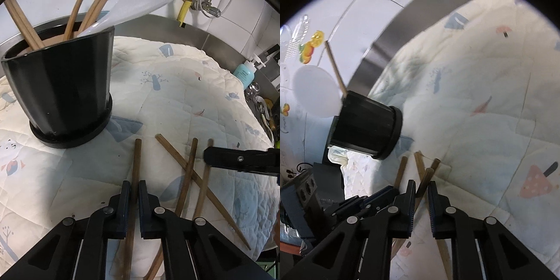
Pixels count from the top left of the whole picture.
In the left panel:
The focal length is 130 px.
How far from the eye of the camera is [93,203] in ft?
0.358

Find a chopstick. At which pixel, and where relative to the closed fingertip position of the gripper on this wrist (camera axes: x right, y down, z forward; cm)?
(136, 159), offset (0.2, -2.3, 1.1)

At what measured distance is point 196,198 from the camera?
130 mm

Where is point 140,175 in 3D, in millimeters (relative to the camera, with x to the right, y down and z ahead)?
(1, 36, 133)

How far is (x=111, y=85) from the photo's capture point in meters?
0.194

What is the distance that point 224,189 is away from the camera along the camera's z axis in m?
0.143

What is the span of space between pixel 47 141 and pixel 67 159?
0.100 ft

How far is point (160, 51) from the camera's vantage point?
268mm

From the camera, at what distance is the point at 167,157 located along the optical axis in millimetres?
150

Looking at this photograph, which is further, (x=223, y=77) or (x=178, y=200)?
(x=223, y=77)

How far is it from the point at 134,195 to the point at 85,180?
0.051 m

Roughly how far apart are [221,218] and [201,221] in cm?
10.1

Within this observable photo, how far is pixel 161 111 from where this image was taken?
0.186 m

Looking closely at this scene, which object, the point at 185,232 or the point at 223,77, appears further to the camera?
the point at 223,77

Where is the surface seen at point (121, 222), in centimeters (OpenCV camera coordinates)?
(-1.1, 5.0, 6.9)

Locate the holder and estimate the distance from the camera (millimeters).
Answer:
(64, 90), 79 millimeters

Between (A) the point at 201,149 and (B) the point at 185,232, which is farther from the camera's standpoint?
(A) the point at 201,149

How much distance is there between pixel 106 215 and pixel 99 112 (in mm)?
101

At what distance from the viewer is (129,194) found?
0.349 feet
